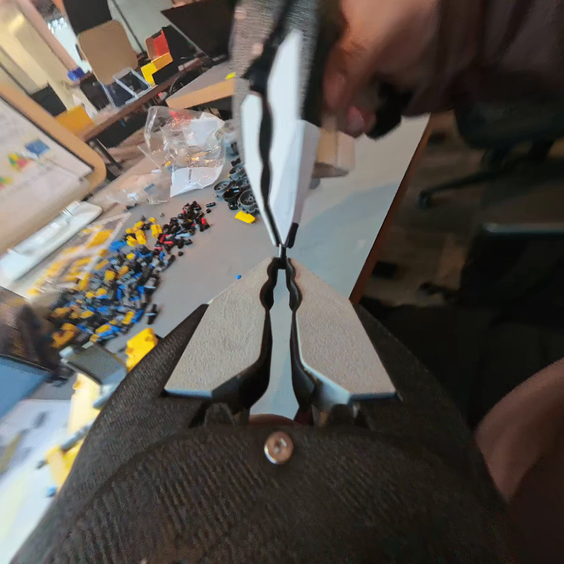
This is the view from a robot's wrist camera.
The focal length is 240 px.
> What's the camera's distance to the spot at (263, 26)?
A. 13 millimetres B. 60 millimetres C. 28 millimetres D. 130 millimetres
D. 130 millimetres
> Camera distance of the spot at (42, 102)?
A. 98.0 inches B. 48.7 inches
A. 98.0 inches
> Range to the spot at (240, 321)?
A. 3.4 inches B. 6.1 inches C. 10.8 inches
A. 3.4 inches
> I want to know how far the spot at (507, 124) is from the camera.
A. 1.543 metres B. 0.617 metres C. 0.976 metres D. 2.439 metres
B. 0.617 metres
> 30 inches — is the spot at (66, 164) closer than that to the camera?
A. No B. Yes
B. Yes
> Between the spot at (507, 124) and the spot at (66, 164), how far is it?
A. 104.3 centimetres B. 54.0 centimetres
A. 104.3 centimetres
